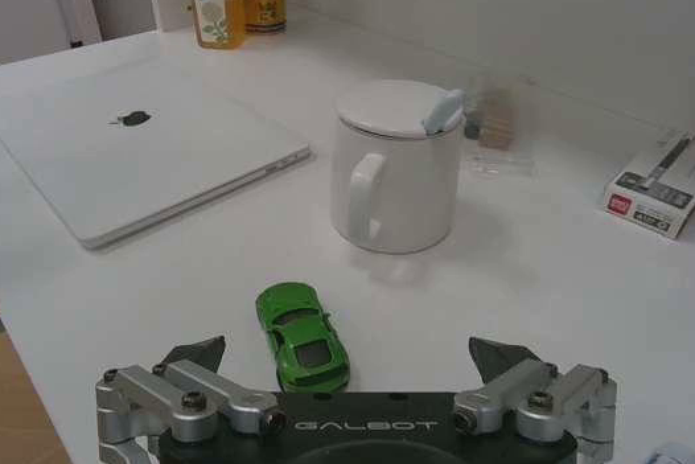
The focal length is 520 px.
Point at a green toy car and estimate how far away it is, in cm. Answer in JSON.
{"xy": [312, 362], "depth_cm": 26.7}
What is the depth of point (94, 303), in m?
0.328
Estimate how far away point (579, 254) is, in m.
0.365
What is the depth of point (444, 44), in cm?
67.1
